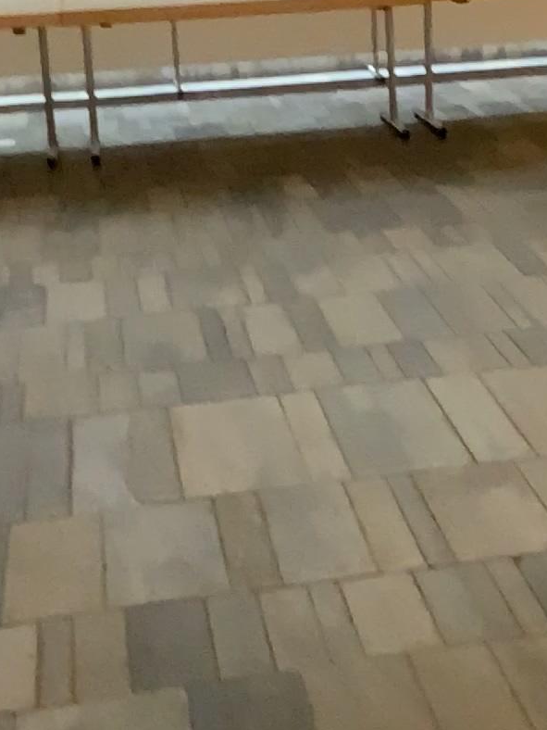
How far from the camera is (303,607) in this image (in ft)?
9.73

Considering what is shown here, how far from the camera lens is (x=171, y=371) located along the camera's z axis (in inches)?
169

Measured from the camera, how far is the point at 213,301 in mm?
4861

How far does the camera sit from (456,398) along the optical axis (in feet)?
13.0

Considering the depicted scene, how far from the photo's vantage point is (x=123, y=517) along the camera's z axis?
134 inches

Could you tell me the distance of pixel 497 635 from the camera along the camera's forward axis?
282cm

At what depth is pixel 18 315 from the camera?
4818mm

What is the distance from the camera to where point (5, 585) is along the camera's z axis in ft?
10.3
